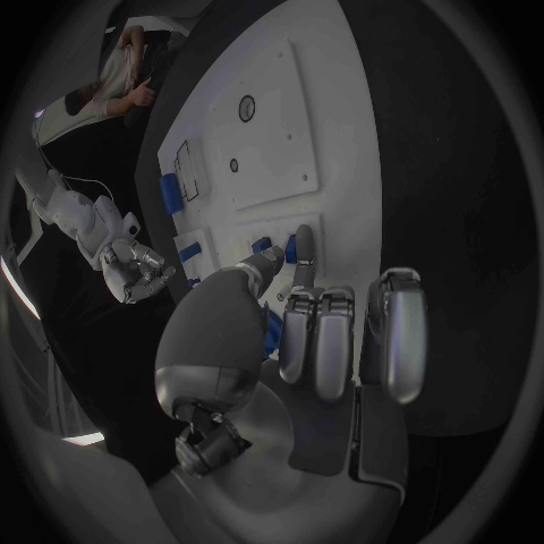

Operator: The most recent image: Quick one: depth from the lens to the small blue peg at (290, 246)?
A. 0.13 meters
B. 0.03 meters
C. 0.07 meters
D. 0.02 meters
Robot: A. 0.13 meters
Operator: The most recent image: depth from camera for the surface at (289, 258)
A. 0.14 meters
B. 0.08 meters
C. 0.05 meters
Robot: A. 0.14 meters
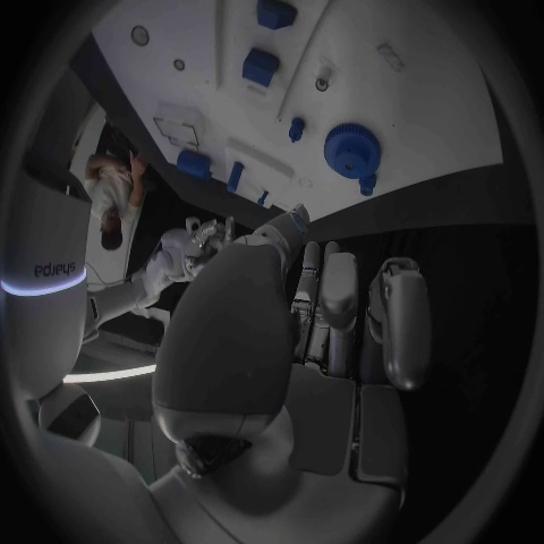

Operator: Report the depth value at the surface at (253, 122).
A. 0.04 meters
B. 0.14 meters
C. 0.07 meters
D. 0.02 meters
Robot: B. 0.14 meters
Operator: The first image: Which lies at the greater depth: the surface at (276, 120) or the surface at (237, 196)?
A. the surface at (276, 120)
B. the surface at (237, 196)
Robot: B. the surface at (237, 196)
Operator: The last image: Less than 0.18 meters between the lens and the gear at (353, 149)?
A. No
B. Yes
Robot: B. Yes
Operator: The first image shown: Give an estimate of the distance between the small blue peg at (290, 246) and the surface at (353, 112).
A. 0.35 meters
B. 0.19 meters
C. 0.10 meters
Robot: C. 0.10 meters
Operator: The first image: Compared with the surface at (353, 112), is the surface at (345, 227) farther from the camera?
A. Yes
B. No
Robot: A. Yes
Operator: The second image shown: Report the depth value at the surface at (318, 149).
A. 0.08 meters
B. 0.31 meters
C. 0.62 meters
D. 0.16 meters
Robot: D. 0.16 meters
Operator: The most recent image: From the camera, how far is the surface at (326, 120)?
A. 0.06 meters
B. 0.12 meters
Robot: B. 0.12 meters
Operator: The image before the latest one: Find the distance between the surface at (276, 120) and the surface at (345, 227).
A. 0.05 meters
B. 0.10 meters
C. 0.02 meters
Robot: B. 0.10 meters
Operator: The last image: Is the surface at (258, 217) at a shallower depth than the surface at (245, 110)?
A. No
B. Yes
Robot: A. No
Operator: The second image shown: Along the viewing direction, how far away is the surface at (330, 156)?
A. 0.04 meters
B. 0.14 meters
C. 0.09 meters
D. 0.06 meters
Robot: B. 0.14 meters
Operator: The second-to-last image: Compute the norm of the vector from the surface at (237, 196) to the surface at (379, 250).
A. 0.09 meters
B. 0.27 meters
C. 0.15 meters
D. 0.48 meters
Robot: C. 0.15 meters
